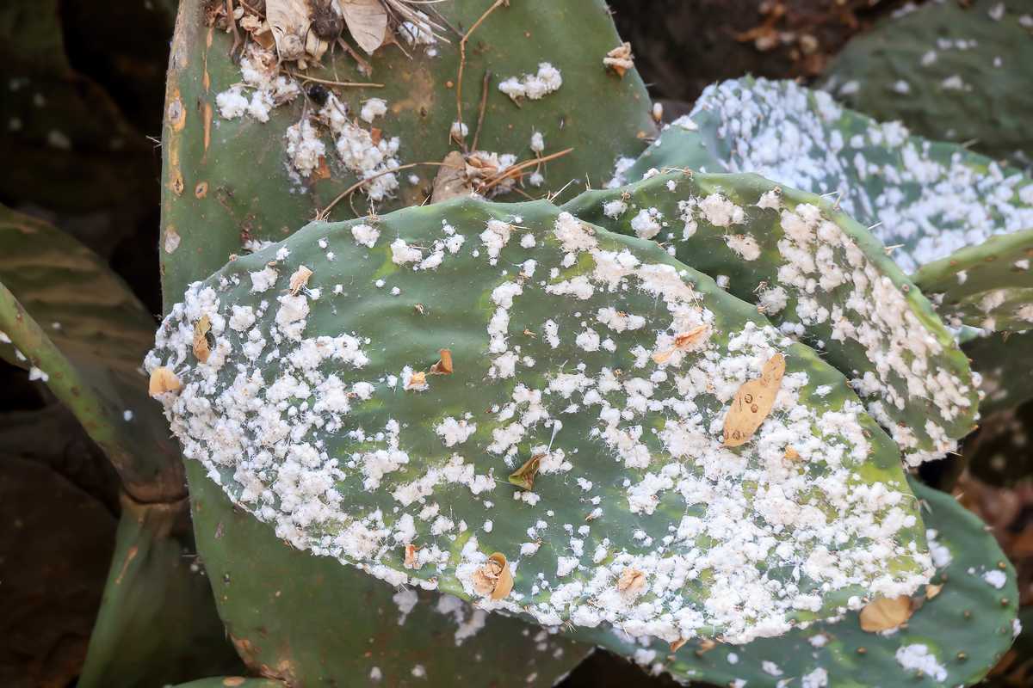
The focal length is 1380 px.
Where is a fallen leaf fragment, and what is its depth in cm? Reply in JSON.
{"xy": [753, 402], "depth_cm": 54.3}
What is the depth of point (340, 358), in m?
0.534
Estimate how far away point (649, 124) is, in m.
0.658
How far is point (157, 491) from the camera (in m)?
0.667
